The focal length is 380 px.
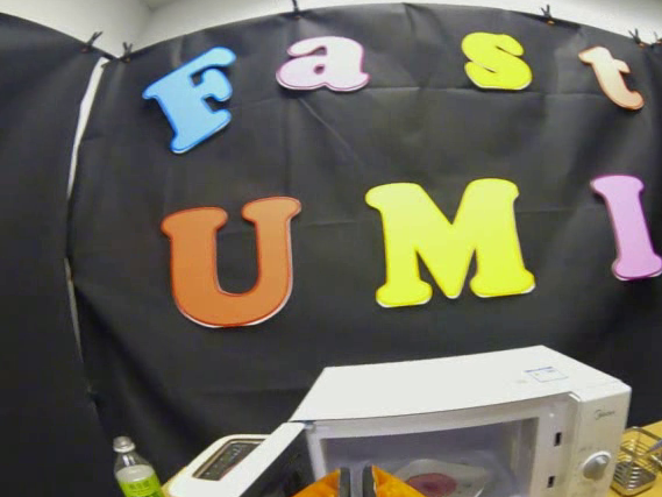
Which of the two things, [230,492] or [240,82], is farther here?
[240,82]

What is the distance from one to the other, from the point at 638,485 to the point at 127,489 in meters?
0.74

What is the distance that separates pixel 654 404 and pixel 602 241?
480 mm

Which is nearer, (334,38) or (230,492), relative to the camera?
(230,492)

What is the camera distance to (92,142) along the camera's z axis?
0.78 m

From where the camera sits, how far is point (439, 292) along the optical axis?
719 mm

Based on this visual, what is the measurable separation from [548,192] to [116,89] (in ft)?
3.72

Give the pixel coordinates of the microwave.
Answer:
(465,432)

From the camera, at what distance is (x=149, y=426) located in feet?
2.22

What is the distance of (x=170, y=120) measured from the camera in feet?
2.63

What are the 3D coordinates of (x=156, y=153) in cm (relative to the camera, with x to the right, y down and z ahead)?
(-41.0, -26.9, 78.8)

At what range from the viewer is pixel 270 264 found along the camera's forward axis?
735 mm

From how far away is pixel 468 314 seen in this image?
69.8cm

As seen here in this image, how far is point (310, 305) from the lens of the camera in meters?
0.72

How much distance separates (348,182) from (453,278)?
31.2cm

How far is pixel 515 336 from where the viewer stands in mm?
669

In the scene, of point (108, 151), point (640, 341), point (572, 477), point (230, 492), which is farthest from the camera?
point (108, 151)

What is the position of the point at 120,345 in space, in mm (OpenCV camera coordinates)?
(-469, 215, 698)
